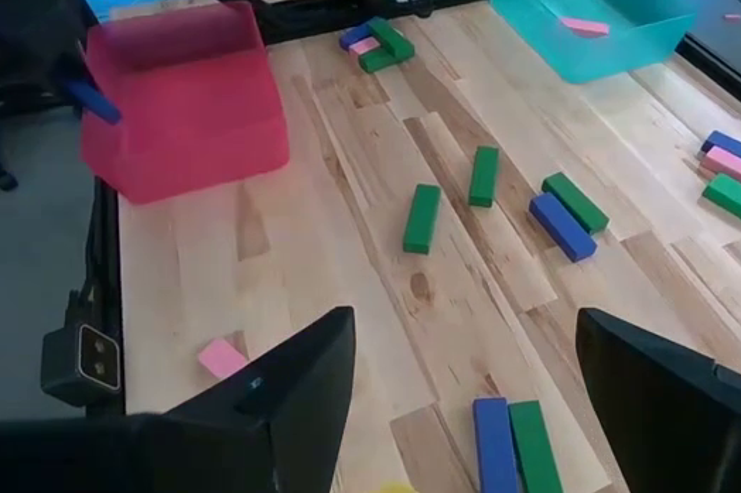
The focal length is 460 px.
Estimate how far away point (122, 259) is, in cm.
42.9
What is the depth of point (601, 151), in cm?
52.0
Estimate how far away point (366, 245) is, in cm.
44.1
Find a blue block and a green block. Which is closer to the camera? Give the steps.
Blue block: at (556, 219), depth ≈ 44.3 cm
Green block: at (531, 440), depth ≈ 32.8 cm
Compare the depths: 32.8 < 44.3
Closer: green block
